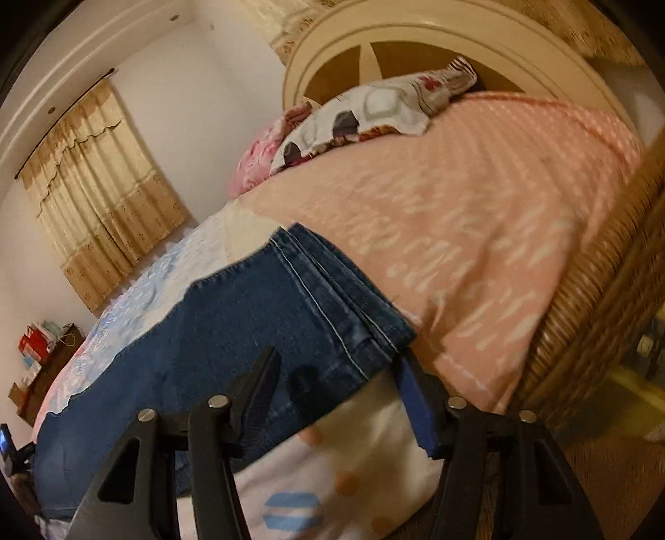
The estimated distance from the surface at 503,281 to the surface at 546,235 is 4.6 cm.
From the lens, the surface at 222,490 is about 4.1 cm away.
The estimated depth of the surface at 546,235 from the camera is 10.9 cm.
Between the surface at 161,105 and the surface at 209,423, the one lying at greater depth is the surface at 161,105.
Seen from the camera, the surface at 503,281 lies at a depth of 11.1 cm.
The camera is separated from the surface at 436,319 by 11.8 cm.
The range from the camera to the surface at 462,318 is 11.2 cm.
